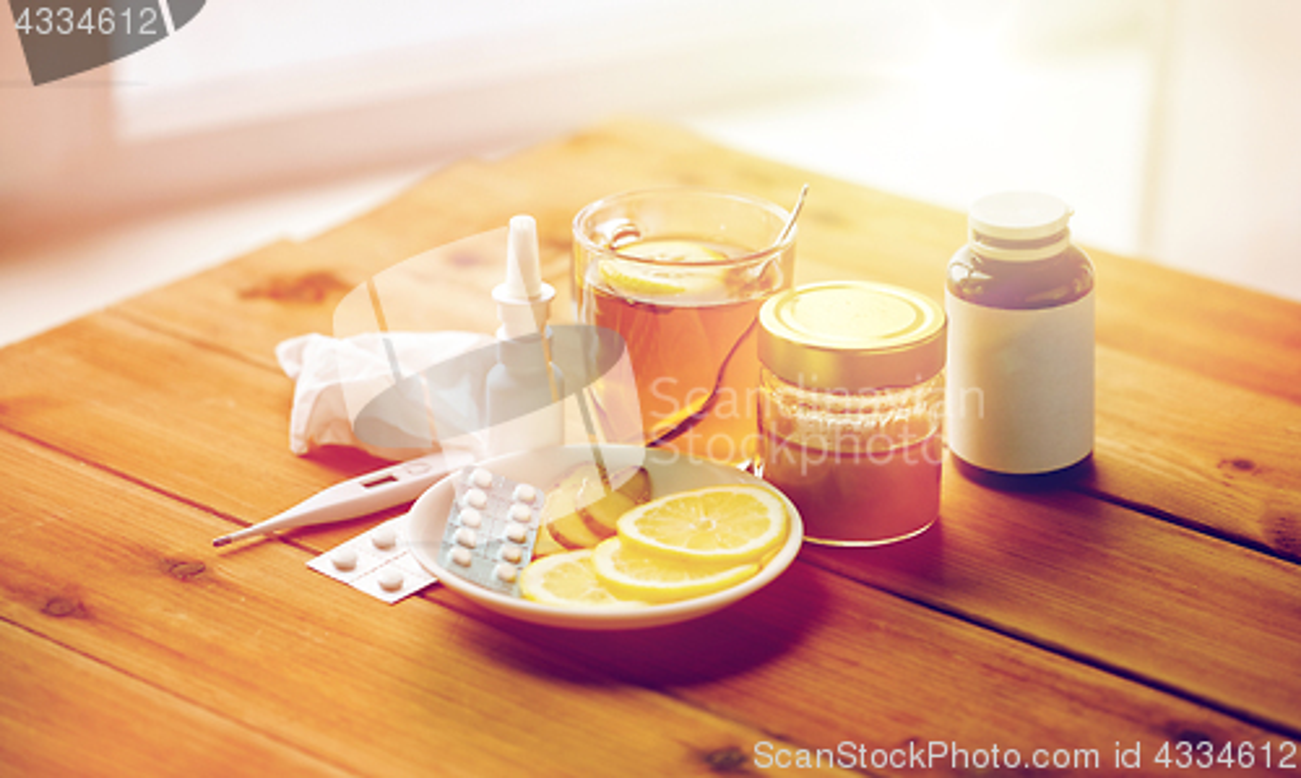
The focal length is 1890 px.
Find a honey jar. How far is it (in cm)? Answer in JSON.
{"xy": [854, 409], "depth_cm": 70.3}
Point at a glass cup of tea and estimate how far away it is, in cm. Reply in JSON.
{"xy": [683, 308], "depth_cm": 74.0}
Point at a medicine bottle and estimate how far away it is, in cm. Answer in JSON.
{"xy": [1021, 342], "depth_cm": 72.9}
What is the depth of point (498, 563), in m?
0.69
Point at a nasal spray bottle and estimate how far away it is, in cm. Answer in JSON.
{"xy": [524, 352], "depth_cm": 74.8}
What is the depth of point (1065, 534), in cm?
73.5
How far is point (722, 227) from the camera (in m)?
0.80
